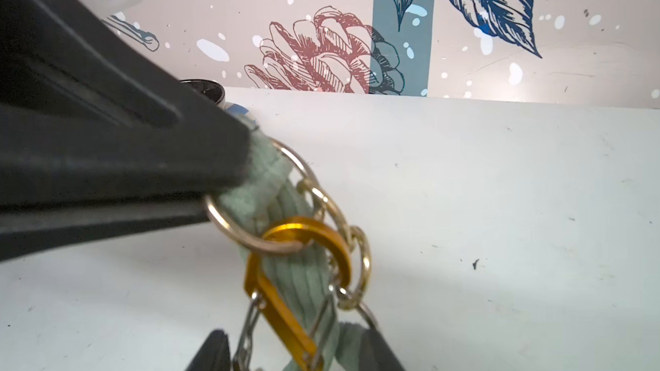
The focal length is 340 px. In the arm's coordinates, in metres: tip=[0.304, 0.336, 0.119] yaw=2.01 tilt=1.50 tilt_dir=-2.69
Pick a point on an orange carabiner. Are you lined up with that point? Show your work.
Orange carabiner: pixel (322, 232)
Spot straight below the gripper: (294, 346)
Error right in the picture: about 0.009 m
Error up in the picture: about 0.002 m
Picture right, in the arm's axes = (cos(yaw), sin(yaw)) = (cos(2.01), sin(2.01)) = (-0.425, 0.905)
Picture up, in the arm's axes = (-sin(yaw), cos(yaw)) = (-0.905, -0.425)
Move = error right * picture right + error up * picture up = 0.009 * (-0.425, 0.905) + 0.002 * (-0.905, -0.425) = (-0.006, 0.007) m
Goal = tip + move = (0.304, 0.336) + (-0.006, 0.007) = (0.298, 0.343) m
Distance to move = sqrt((-0.006)^2 + 0.007^2) = 0.009 m
Lined up (within 0.02 m)? 0.009 < 0.02, so yes
